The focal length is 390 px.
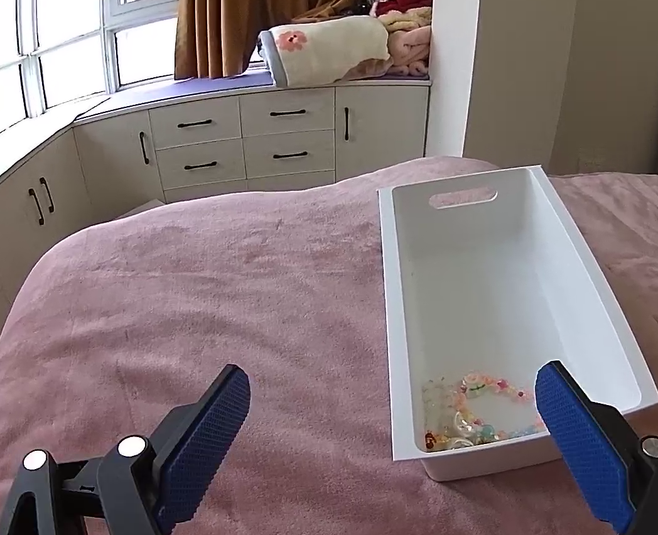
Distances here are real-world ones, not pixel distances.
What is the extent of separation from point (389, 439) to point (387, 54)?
132.9 centimetres

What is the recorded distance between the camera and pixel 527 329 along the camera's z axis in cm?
35.1

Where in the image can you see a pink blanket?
[197,320]

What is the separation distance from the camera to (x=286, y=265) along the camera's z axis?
1.511 feet

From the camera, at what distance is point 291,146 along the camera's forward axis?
1.426 meters

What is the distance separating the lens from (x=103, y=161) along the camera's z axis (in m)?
1.319

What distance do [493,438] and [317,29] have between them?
1.353 m

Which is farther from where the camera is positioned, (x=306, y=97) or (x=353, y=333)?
(x=306, y=97)

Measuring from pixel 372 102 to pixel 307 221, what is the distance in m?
1.022

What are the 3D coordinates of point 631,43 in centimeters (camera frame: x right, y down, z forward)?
(122.9, -96.6, 104.2)

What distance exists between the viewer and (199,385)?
0.335m

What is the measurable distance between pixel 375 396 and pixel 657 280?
1.416 ft

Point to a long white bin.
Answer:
(505, 232)

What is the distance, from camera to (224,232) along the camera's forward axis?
51.1cm

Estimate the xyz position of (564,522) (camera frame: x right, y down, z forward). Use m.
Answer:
(0.173, 0.202, 0.208)

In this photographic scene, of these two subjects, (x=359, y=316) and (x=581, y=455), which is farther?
(x=359, y=316)

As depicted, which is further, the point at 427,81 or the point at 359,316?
the point at 427,81

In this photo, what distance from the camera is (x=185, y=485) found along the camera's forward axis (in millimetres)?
73

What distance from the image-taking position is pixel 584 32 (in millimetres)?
1034
